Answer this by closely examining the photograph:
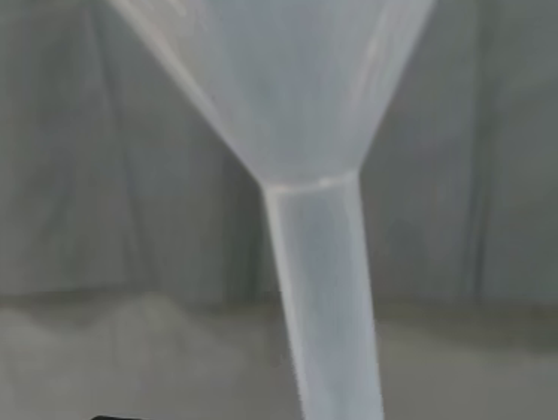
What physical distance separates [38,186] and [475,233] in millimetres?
588

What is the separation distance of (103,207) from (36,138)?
0.406 feet

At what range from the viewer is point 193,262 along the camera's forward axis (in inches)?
45.13

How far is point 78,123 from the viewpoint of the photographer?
1.144m

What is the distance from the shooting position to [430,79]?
2.937 feet

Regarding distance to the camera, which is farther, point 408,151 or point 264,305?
point 264,305

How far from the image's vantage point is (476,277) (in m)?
0.937

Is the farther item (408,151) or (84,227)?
(84,227)

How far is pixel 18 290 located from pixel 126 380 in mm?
205

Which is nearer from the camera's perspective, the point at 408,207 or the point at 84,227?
the point at 408,207

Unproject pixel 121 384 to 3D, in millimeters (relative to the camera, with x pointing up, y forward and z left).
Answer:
(-260, 1331, 234)

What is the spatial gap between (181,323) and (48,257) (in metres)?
0.205

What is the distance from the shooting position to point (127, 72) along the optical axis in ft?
3.582

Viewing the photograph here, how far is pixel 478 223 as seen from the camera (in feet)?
3.003

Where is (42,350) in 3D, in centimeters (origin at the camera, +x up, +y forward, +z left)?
(-21.3, 136.1, 36.0)

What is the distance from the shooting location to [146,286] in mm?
1195

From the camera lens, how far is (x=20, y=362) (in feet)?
4.526

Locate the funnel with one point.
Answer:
(297, 132)
